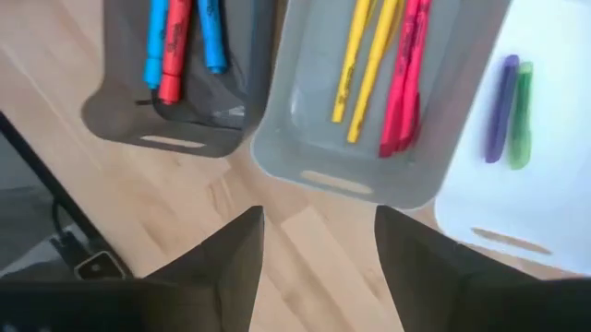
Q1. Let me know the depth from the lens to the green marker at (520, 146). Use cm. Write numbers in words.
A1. twenty-five centimetres

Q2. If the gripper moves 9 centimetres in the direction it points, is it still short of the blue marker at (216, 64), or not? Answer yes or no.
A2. yes

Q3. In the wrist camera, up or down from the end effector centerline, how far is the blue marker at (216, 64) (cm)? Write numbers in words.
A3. five centimetres up

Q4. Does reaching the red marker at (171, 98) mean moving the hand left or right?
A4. left

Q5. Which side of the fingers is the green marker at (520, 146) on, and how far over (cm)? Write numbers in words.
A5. eighteen centimetres right

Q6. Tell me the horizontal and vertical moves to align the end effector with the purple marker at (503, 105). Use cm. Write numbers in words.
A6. seventeen centimetres right, two centimetres up

